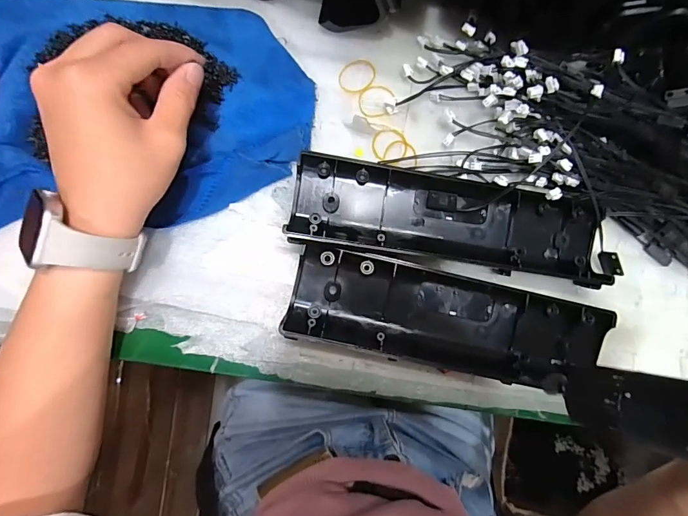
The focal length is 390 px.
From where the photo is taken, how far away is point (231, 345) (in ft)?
0.985

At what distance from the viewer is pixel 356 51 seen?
0.327 m

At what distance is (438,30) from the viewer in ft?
1.105

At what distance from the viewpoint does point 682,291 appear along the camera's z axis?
309 mm

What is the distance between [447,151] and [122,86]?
0.752ft

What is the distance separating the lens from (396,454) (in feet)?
1.329

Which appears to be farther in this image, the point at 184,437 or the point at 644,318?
the point at 184,437

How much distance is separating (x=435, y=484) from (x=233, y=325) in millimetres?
264

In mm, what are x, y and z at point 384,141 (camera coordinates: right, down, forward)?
(35, -96, 320)

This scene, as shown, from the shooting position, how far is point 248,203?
308 millimetres

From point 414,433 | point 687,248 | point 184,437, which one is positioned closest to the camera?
point 687,248

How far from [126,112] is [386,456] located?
0.374 meters

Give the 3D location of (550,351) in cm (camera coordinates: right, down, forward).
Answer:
(16.8, 7.6, 30.2)

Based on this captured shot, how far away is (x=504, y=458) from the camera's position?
82.1 centimetres

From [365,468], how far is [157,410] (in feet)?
1.500

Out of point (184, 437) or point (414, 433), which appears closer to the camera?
point (414, 433)

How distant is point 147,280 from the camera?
29.9 cm

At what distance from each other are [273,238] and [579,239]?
0.249 metres

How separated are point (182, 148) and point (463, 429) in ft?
1.540

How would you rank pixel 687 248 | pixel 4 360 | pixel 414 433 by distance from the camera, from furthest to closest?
pixel 414 433, pixel 687 248, pixel 4 360

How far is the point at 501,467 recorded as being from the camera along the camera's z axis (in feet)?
2.692

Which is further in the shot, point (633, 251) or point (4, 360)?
point (633, 251)

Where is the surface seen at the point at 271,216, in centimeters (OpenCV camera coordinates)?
(-5.4, -3.2, 30.7)
